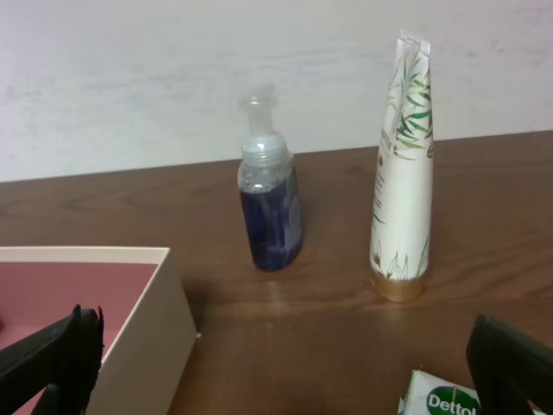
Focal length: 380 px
Q1. From the camera's viewpoint, on which side of the small green-and-white Dettol packet @ (437, 397) is the bottle @ (267, 178) located: left or right?
A1. Left

Q2. Suppose the bottle @ (267, 178) is to be moved into the small green-and-white Dettol packet @ (437, 397)'s column of the photo. Is the needed shift toward the right?
A2. Yes

Q3. If the photo is trimmed a little at a time from the top, which of the small green-and-white Dettol packet @ (437, 397) or the bottle @ (267, 178) gets cut off first?
A3. The bottle

Q4. Advising a photographer using on-camera flash on two matching objects: which risks being overexposed, the small green-and-white Dettol packet @ (437, 397) or the bottle @ (267, 178)?
A4. The small green-and-white Dettol packet

Q5. Which would a lidar pulse from the camera bounce back from later: the bottle @ (267, 178) or the small green-and-white Dettol packet @ (437, 397)?
A5. The bottle

